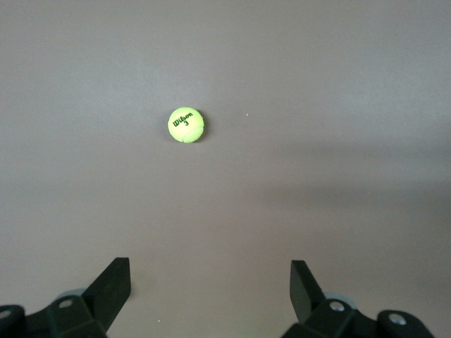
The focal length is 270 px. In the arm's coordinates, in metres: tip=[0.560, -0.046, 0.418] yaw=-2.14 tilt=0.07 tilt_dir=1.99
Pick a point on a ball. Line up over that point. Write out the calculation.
Ball: at (185, 124)
Spot straight below the gripper: (230, 171)
Offset right in the image ≈ -0.081 m
Offset up in the image ≈ 0.099 m
Image right, in the arm's axes = (cos(yaw), sin(yaw)) = (cos(-2.14), sin(-2.14)) = (-0.539, -0.842)
Image up, in the arm's axes = (-sin(yaw), cos(yaw)) = (0.842, -0.539)
Move = offset right × image right + offset up × image up = -0.081 × (-0.539, -0.842) + 0.099 × (0.842, -0.539) = (0.127, 0.015) m
New position = tip + move = (0.560, -0.046) + (0.127, 0.015) = (0.687, -0.031) m
Distance to move = √(0.127² + 0.015²) = 0.128 m
Lined up before the move (within 0.02 m)? 0.128 ≥ 0.02, so no
